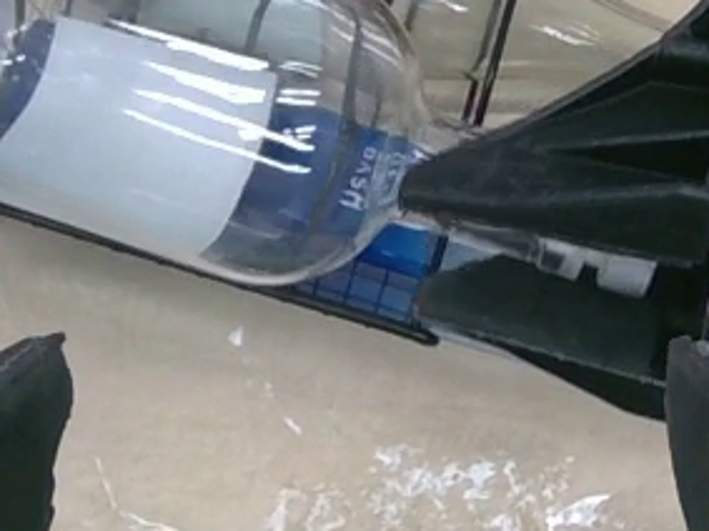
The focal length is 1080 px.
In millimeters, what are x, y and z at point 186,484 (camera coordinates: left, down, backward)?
(69, 90, -462)

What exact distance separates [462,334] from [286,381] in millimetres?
171

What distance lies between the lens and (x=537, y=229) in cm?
26.3

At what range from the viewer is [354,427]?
1.517ft

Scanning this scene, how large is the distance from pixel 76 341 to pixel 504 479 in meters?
0.190

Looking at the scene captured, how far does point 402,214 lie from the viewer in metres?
0.283

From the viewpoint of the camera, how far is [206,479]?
462 millimetres

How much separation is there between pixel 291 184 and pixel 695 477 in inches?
7.30

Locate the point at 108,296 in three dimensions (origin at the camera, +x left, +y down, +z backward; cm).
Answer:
(10.4, 1.2, -47.0)

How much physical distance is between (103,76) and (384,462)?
0.741 feet

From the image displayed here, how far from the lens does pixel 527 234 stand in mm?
266

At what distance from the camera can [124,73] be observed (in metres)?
0.298

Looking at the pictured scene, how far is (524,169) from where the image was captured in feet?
0.891

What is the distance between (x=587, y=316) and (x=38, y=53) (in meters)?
0.168

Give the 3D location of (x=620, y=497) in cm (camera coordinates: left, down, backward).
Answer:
(-11.3, 9.7, -45.7)

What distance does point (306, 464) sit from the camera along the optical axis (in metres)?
0.462

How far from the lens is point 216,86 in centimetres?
29.6

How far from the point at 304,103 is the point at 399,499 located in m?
0.219
